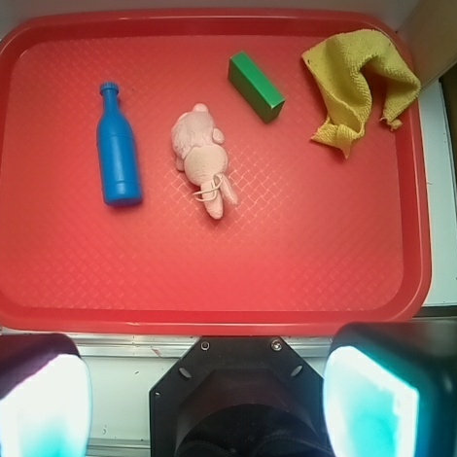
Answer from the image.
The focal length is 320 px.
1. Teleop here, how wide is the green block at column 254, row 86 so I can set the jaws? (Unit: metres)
0.029 metres
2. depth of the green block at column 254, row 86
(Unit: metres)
0.274 metres
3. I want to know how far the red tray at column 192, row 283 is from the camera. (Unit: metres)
0.289 metres
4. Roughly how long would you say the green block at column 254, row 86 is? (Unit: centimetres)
6.6 centimetres
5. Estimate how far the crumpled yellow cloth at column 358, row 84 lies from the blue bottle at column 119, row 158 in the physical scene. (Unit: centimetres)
21.5 centimetres
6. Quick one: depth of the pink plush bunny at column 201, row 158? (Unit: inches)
10.1 inches
